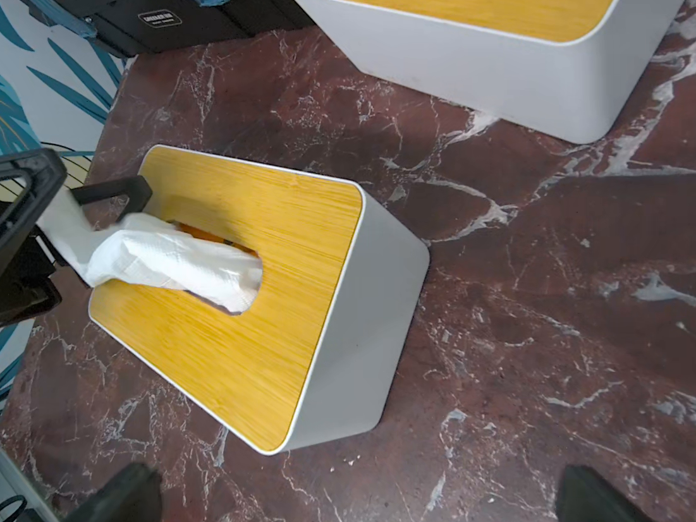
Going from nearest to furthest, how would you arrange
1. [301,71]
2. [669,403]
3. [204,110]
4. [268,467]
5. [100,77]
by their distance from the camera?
[669,403]
[268,467]
[301,71]
[204,110]
[100,77]

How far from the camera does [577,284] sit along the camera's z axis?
232 mm

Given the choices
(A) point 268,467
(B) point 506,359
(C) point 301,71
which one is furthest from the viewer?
(C) point 301,71

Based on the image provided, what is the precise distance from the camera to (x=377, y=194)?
0.318m

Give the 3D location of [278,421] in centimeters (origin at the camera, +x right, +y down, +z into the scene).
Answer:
(-3.2, 6.9, 20.2)

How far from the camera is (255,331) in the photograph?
22.3 cm

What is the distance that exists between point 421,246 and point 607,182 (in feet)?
0.356

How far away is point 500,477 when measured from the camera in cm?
23.2

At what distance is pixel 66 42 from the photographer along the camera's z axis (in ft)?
1.950

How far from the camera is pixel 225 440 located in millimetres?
342

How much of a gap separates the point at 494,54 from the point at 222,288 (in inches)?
6.90

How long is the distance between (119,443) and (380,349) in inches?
12.09

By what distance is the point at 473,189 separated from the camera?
0.908 feet

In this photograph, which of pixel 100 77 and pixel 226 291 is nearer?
pixel 226 291

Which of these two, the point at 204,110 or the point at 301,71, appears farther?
the point at 204,110

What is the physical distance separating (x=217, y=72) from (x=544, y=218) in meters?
0.386

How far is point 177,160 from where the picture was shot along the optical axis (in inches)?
11.80

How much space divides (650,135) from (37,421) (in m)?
0.635

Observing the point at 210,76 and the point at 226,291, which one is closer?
the point at 226,291

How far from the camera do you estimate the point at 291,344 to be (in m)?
0.208

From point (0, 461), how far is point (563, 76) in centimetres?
68.1

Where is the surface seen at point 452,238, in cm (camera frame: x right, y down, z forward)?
(6.8, -1.4, 27.7)

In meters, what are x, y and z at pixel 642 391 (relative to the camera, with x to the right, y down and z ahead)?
(0.142, 0.058, 0.206)
